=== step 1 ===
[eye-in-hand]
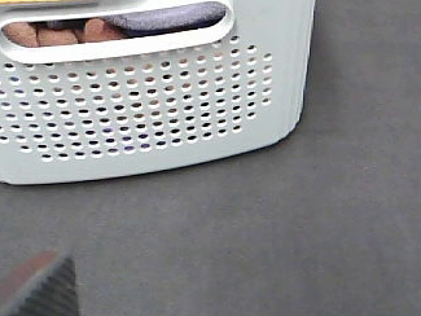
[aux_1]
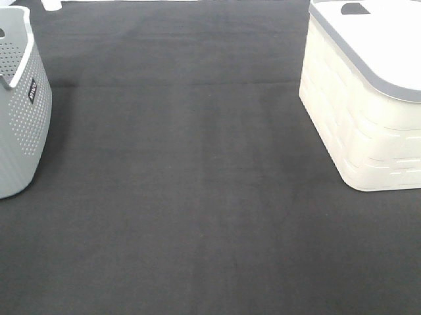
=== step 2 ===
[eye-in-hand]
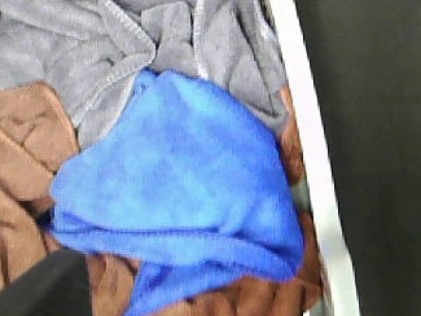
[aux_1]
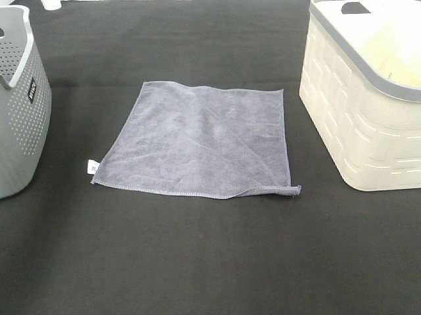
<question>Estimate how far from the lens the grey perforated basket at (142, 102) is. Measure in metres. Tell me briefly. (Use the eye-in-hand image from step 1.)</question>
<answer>About 0.388 m from the camera.</answer>
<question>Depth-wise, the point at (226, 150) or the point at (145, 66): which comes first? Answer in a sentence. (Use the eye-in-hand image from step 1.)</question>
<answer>Pretty sure it's the point at (145, 66).</answer>
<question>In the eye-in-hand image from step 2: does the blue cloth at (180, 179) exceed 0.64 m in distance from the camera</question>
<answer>no</answer>
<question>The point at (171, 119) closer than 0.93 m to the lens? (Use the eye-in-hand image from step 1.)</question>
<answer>yes</answer>
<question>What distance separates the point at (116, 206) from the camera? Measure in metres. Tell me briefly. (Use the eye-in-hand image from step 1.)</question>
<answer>About 0.442 m from the camera.</answer>
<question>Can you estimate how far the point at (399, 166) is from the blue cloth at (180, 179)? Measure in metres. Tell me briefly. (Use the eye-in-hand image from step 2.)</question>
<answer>Roughly 0.155 m.</answer>
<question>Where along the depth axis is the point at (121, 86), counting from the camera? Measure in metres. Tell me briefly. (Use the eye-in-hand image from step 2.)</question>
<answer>Close to 0.414 m.</answer>
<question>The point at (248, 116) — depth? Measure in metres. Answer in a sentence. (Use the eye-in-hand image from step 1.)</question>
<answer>That's 0.425 m.</answer>
